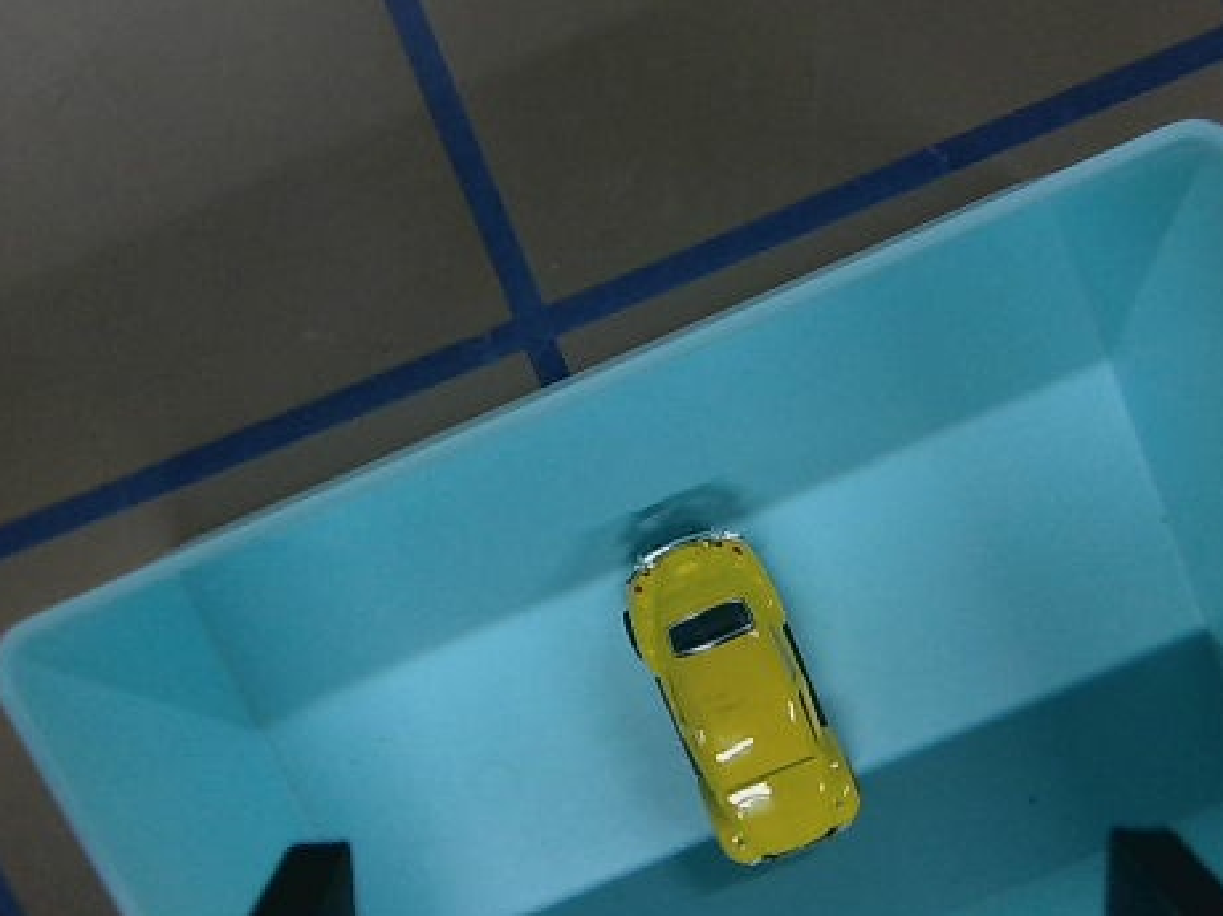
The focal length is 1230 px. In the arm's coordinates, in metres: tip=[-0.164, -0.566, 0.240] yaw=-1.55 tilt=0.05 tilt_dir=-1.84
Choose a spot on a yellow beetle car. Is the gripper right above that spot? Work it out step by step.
Yellow beetle car: pixel (707, 617)
Where the gripper would land: (638, 523)
Error right in the image: about 0.018 m
Error up in the image: about -0.021 m
Image right, in the arm's axes = (cos(yaw), sin(yaw)) = (cos(-1.55), sin(-1.55)) = (0.021, -1.000)
Image up, in the arm's axes = (-sin(yaw), cos(yaw)) = (1.000, 0.021)
Move = error right * image right + error up * image up = 0.018 * (0.021, -1.000) + (-0.021) * (1.000, 0.021) = (-0.021, -0.018) m
New position = tip + move = (-0.164, -0.566) + (-0.021, -0.018) = (-0.185, -0.584) m
Distance to move = sqrt((-0.021)^2 + (-0.018)^2) = 0.028 m
Lined up (within 0.02 m)? 0.028 >= 0.02, so no
